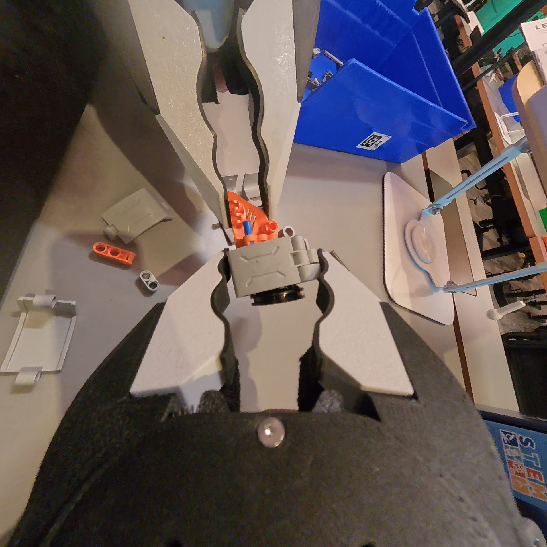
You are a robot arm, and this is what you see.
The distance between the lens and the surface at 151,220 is 16 centimeters.
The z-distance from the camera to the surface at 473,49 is 70 centimeters.
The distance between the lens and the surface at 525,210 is 126 centimeters.
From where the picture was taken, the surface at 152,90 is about 10 centimeters away.
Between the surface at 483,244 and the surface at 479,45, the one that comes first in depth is the surface at 479,45.
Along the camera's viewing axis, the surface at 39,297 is 12 centimeters out.
